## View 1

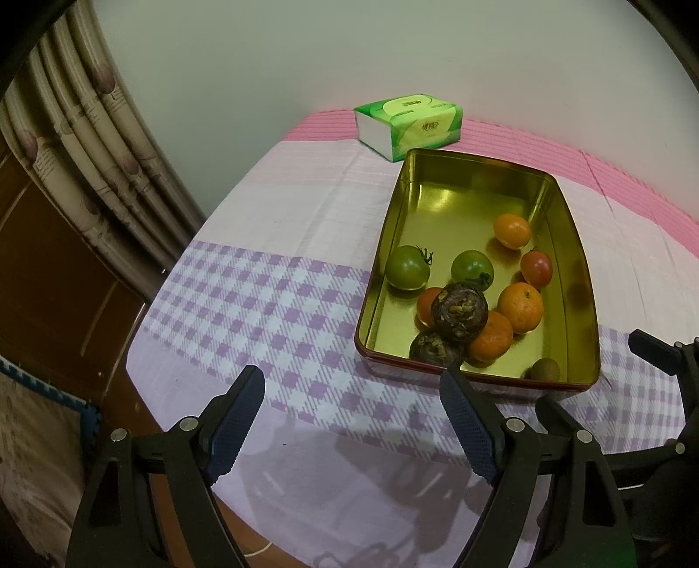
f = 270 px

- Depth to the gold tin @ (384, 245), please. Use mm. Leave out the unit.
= 207
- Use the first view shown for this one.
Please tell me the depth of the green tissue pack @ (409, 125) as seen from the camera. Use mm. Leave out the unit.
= 287
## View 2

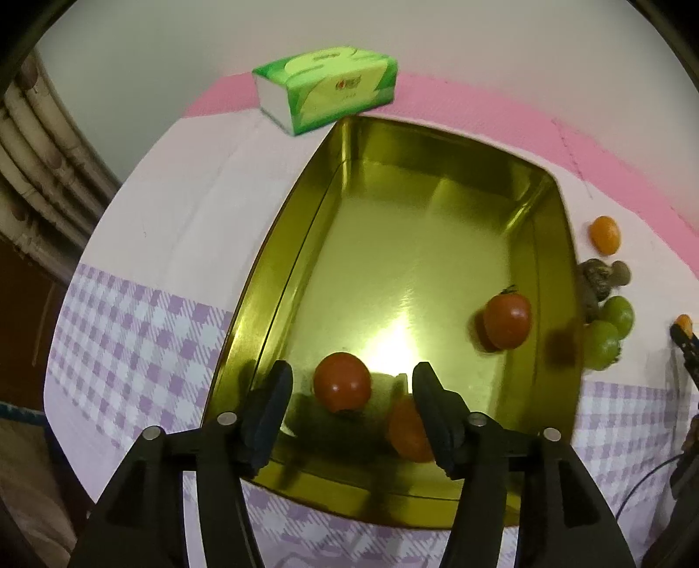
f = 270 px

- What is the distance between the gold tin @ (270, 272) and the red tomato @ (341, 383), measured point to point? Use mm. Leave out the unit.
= 68
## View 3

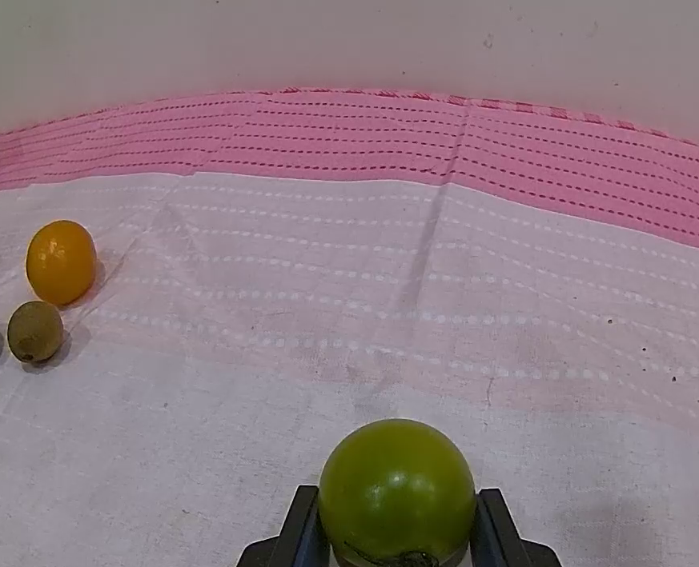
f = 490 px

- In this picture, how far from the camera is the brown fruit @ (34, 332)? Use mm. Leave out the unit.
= 159
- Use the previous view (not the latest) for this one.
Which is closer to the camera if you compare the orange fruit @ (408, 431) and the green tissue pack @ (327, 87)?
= orange fruit
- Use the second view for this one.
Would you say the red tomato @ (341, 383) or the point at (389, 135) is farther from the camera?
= point at (389, 135)
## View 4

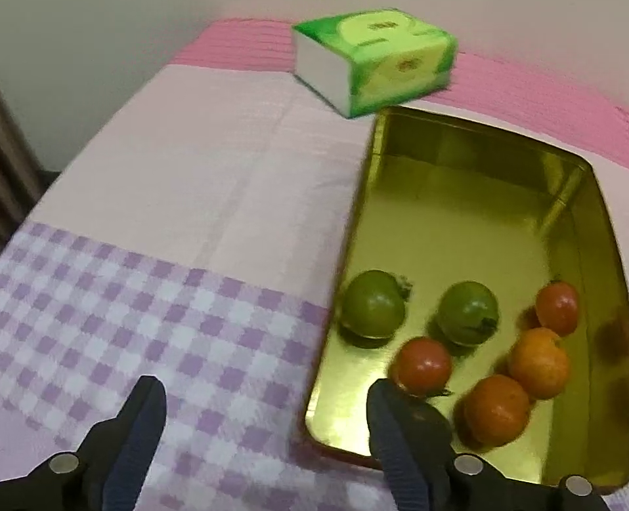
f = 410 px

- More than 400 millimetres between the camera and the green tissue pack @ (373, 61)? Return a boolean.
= false
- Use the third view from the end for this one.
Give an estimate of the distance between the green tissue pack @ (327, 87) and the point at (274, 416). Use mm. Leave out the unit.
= 263
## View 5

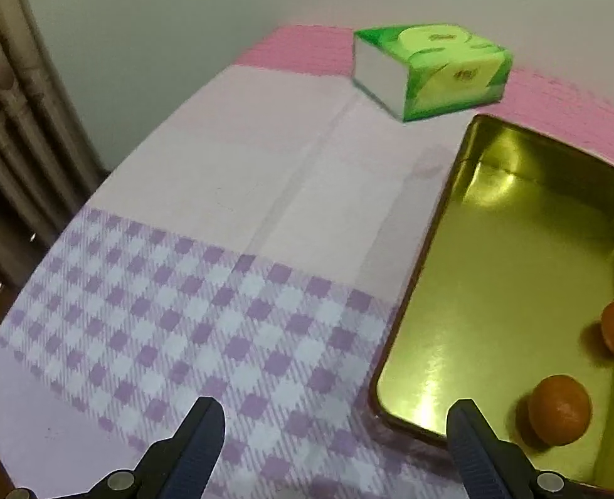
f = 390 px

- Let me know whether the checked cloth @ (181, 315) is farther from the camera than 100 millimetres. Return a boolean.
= true
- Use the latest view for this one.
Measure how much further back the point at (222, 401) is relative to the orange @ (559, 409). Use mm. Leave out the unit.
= 48
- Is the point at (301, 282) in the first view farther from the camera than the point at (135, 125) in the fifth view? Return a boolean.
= false
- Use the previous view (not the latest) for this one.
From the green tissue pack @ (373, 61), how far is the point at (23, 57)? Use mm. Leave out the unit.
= 760
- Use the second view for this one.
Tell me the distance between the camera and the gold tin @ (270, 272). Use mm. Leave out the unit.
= 139
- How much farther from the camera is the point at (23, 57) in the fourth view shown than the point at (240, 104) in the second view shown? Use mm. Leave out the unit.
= 337
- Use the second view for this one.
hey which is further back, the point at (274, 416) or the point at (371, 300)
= point at (371, 300)
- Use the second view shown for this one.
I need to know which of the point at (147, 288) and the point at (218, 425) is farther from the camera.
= point at (147, 288)
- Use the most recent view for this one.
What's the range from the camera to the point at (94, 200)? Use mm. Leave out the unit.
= 301
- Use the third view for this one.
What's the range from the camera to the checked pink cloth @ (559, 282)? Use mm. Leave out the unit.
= 182
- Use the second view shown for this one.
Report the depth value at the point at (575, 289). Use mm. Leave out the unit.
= 116
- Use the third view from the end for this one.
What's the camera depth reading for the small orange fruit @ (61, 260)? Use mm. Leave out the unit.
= 184
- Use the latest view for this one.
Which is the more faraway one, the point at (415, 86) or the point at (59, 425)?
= point at (415, 86)
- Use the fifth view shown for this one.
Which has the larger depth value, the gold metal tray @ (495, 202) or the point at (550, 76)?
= point at (550, 76)
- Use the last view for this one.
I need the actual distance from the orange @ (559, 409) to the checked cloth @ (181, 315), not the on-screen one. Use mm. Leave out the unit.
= 215
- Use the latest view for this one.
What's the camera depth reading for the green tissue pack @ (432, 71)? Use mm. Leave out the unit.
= 293
